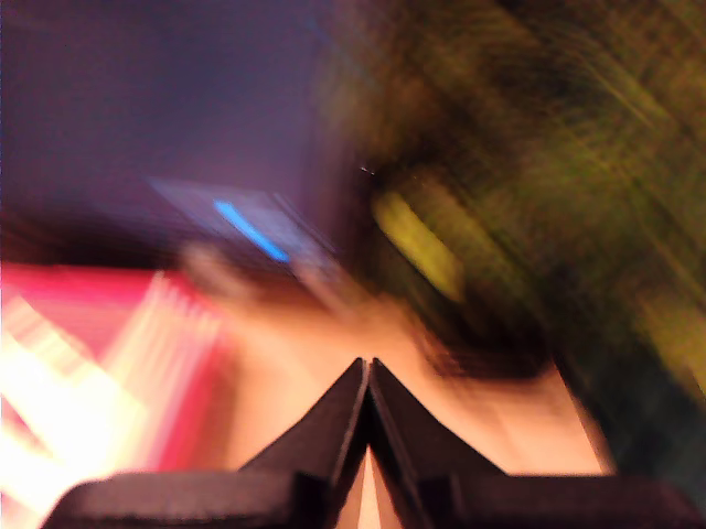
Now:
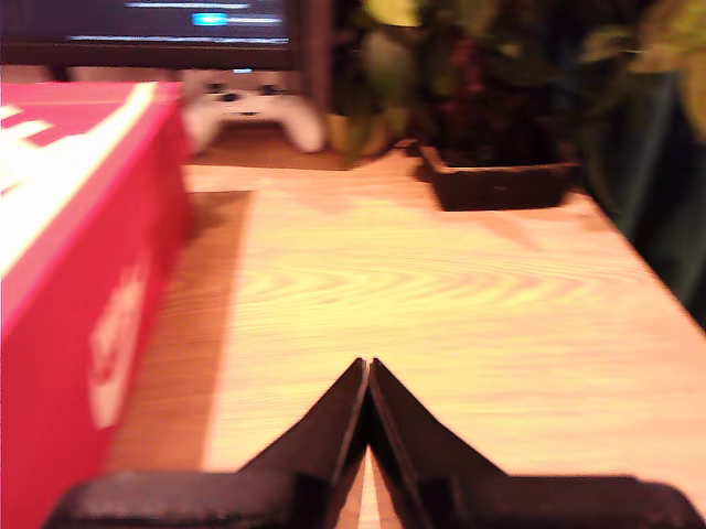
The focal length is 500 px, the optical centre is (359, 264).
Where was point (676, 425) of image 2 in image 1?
out of view
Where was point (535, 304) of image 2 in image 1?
out of view
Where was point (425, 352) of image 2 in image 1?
out of view
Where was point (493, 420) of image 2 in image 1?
out of view
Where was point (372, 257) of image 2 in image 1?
hidden
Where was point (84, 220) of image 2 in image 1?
out of view
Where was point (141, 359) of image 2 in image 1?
out of view
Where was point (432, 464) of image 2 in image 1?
on the gripper
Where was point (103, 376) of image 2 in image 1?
out of view
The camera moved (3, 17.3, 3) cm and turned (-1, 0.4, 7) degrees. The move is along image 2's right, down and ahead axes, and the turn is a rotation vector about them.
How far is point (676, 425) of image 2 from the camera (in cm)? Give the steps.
Match in image 1: out of view, so can't triangulate
Depth ≈ 26.5 cm
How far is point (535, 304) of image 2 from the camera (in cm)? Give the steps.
Match in image 1: out of view, so can't triangulate
Depth ≈ 34.4 cm
